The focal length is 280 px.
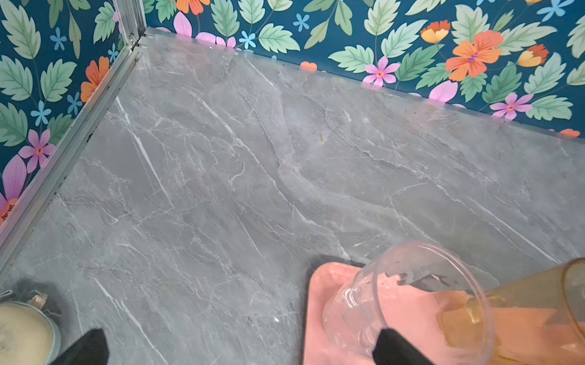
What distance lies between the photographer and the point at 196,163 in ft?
1.23

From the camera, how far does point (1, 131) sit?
284mm

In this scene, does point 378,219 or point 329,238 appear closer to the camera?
point 329,238

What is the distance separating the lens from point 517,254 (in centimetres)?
43.3

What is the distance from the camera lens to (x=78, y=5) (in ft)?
1.20

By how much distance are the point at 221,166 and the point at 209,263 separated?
13.0 cm

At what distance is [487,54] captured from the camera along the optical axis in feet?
1.70

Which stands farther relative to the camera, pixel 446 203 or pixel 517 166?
pixel 517 166

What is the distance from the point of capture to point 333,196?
40.4 centimetres

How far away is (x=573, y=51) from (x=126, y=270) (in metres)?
0.70

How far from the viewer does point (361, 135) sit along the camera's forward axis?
1.563ft

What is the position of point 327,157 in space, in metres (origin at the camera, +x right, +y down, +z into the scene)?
(0.049, -0.035, 0.437)

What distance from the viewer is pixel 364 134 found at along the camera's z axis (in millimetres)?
480

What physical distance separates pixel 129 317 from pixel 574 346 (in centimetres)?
37.2

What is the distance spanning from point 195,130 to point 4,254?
275 millimetres

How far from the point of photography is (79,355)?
0.243ft

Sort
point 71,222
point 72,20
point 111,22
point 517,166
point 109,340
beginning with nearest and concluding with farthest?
point 109,340, point 71,222, point 72,20, point 111,22, point 517,166

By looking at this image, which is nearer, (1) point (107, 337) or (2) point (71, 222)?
(1) point (107, 337)

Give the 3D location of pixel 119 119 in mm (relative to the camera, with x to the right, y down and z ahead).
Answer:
(-257, -88, 378)

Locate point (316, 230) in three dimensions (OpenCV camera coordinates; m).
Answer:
(0.028, 0.059, 0.371)

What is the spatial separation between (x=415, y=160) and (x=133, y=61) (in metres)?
0.49

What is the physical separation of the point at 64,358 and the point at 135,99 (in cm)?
41.4

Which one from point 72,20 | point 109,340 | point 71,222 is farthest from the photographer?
point 72,20
